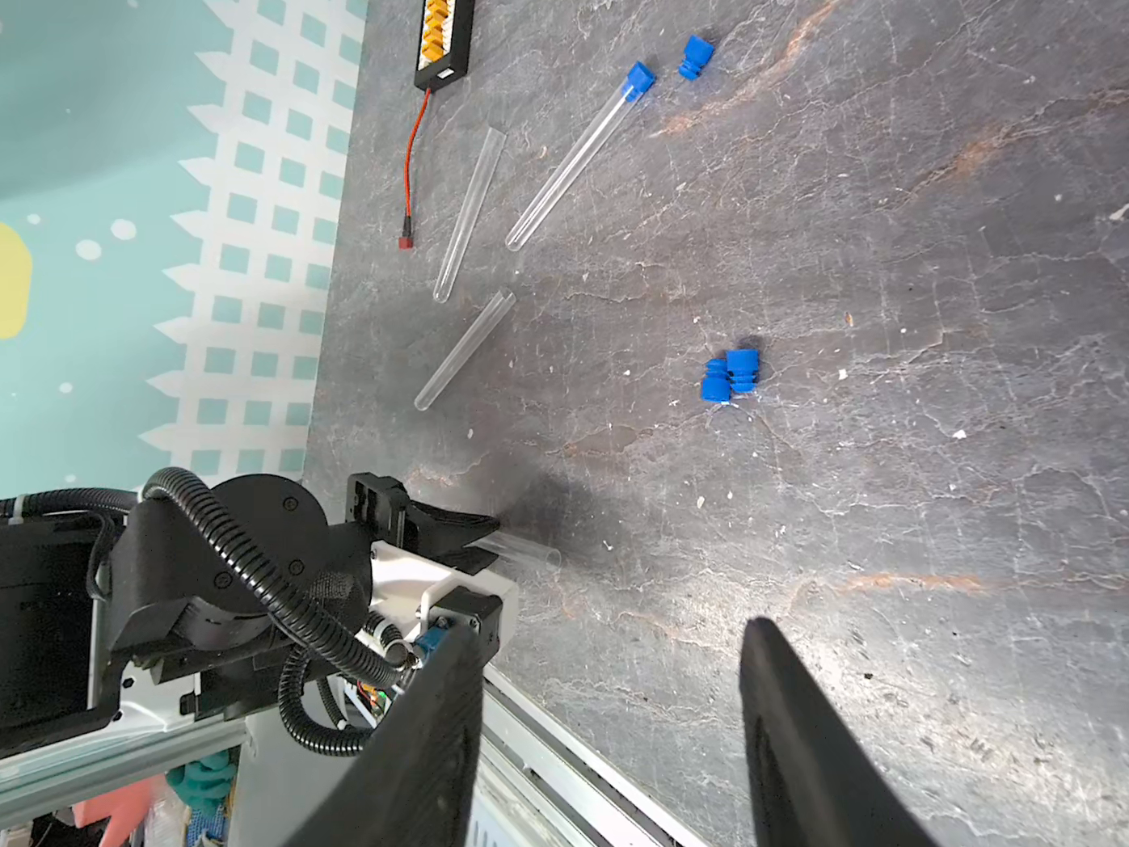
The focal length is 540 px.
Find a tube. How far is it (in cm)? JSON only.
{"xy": [640, 77], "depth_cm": 35.7}
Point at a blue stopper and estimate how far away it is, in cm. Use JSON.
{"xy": [699, 53], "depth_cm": 32.7}
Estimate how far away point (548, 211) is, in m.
0.417
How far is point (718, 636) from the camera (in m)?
0.291
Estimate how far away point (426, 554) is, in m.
0.353
